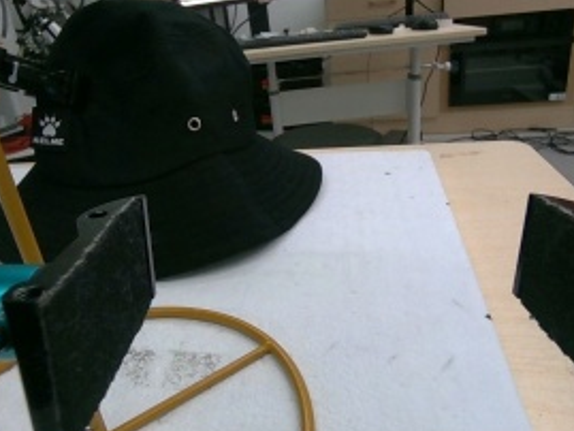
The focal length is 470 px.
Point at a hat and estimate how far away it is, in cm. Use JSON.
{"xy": [154, 116], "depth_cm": 31.4}
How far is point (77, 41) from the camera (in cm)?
32.4
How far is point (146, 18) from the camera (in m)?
0.316
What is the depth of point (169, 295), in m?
0.271
